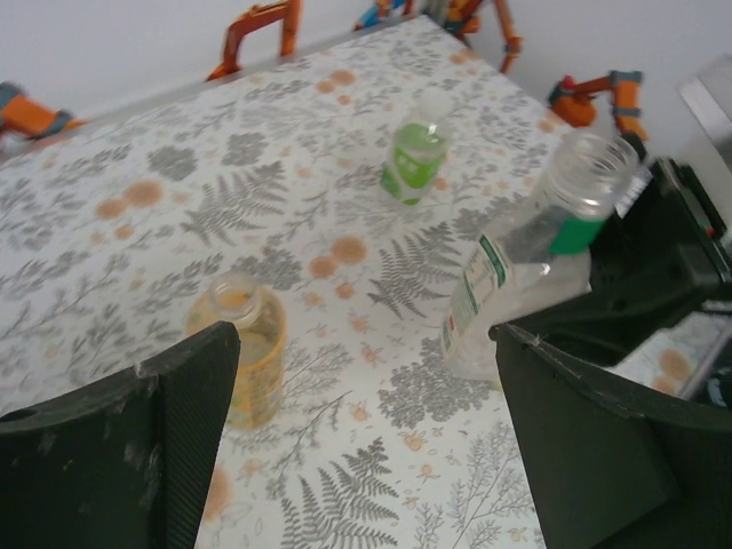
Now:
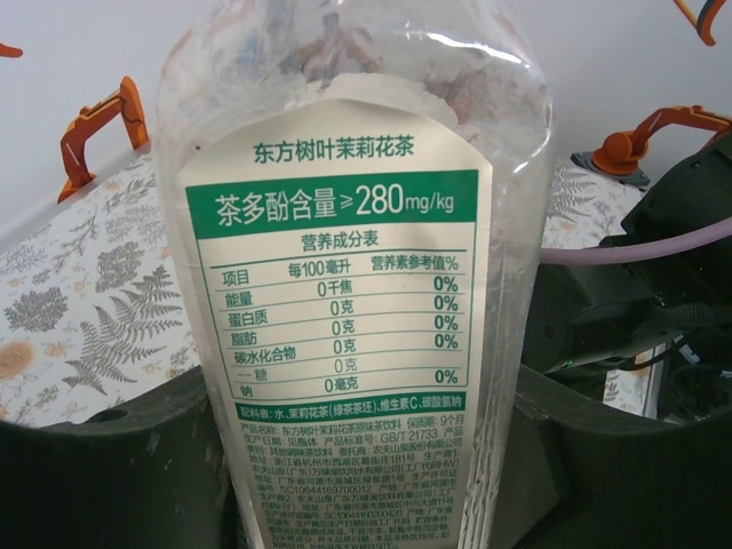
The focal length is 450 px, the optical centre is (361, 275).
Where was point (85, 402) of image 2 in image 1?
[192, 246]
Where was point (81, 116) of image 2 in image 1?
[252, 11]
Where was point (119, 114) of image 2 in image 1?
[280, 21]
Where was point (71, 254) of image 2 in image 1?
[209, 126]
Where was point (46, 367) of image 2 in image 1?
[169, 209]
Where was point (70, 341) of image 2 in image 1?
[192, 195]
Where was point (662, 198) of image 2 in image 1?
moved
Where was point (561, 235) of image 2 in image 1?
hidden
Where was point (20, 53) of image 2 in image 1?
out of view
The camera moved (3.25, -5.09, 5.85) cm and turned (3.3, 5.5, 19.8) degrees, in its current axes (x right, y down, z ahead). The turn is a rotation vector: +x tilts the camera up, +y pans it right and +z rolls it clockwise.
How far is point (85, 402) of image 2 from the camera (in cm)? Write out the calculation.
Same point in image 1: (192, 246)
Lens distortion: small
Without the rotation = (192, 246) rotated by (-3.3, -5.5, -19.8) degrees = (146, 340)
Shift in y = 340 − 402 = -62 px
Pixels from centre = 340 − 275 = 65 px
Depth = (focal length × move down − pixels from centre × move ahead) / shift = (450 × (-5.09) − 65 × 5.85) / (-62) = (-2290.5 − 380.25) / (-62) = -2670.75 / (-62) = 43.1 cm
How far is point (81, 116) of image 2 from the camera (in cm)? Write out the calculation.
Same point in image 1: (252, 11)
Lens distortion: small
Without the rotation = (252, 11) rotated by (-3.3, -5.5, -19.8) degrees = (129, 95)
Shift in x = 129 − 81 = 48 px
Pixels from centre = 129 − 361 = -232 px
Depth = (focal length × move right − pixels from centre × move ahead) / shift = (450 × 3.25 − (-232) × 5.85) / 48 = (1462.5 − (-1357.2)) / 48 = 2819.7 / 48 = 58.7 cm
